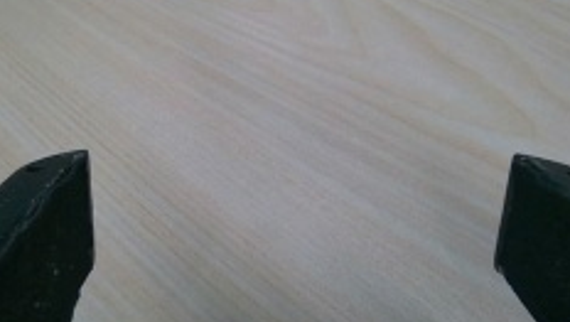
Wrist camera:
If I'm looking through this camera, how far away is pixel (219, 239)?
14.2 cm
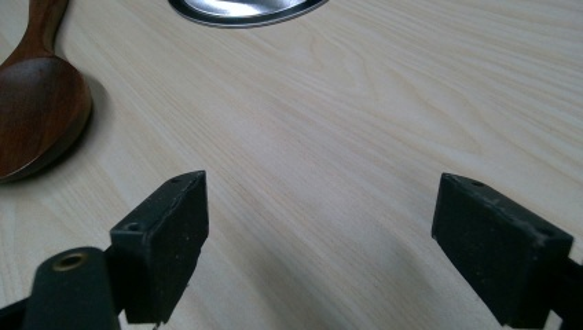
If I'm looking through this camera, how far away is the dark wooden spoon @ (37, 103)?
16.7 cm
